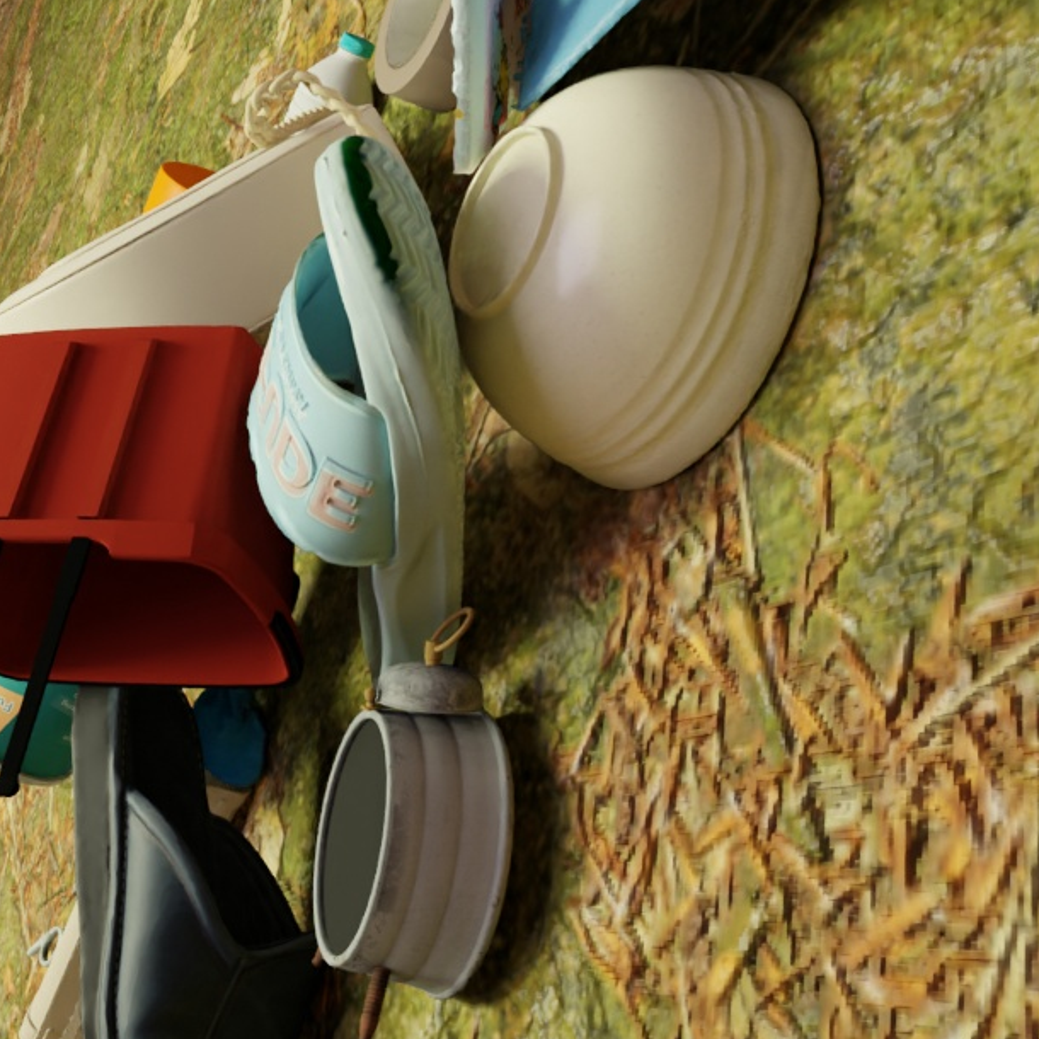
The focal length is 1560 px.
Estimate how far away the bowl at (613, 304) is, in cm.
53.8
